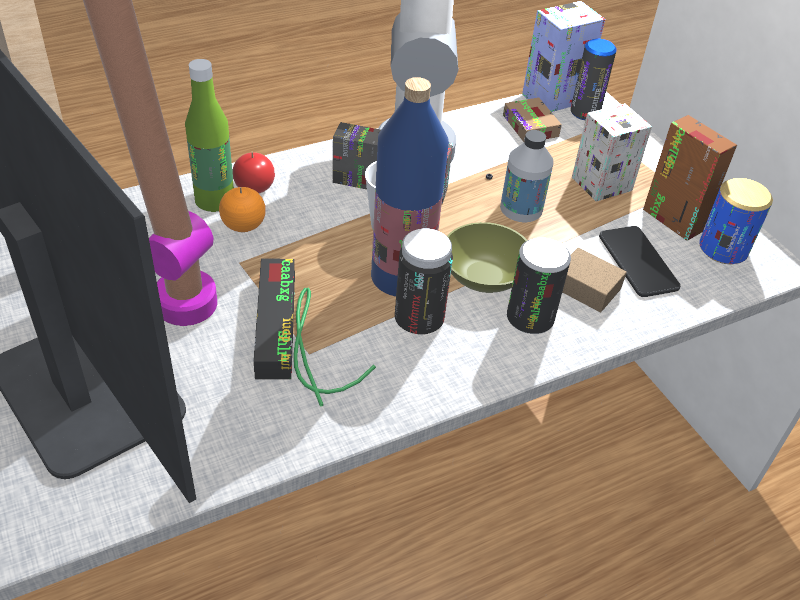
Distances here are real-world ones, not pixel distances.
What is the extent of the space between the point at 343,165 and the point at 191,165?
231 millimetres

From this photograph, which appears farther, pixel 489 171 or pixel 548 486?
pixel 548 486

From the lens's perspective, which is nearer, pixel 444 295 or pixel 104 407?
pixel 104 407

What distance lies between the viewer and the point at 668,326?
4.073 feet

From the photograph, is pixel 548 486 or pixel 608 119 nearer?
pixel 608 119

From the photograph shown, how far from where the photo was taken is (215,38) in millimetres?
2947

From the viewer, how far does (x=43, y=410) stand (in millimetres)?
1067

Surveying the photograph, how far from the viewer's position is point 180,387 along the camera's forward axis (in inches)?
43.94

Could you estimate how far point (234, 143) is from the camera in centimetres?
254.9

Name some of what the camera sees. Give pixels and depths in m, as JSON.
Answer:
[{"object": "jar", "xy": [423, 281], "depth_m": 1.125}, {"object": "box", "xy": [275, 320], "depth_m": 1.157}]

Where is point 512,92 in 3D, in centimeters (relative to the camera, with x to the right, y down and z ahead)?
(35.2, -65.0, 282.4)

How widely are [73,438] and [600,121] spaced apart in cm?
86.7

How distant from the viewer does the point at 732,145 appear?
1272 mm

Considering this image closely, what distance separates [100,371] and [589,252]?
2.385ft

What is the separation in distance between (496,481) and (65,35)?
2.074m

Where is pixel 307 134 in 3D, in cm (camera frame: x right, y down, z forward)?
(-26.7, -47.7, 260.1)

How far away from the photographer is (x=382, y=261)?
3.995 ft

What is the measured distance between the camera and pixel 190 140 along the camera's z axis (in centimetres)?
127.3
